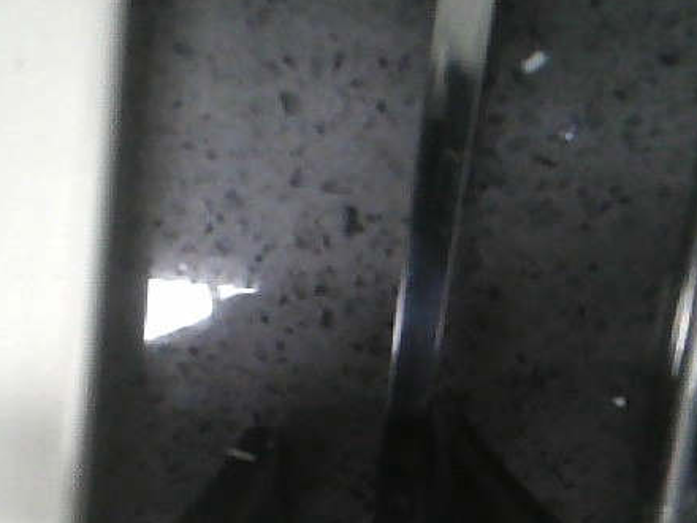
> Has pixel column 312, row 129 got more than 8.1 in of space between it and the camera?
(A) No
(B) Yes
A
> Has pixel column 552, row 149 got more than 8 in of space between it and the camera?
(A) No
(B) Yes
A
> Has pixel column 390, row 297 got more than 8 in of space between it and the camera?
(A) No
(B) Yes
A
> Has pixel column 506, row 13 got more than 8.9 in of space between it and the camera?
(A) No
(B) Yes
A
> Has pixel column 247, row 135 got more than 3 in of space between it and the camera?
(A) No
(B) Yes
B
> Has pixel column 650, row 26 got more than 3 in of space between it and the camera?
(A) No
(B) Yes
B
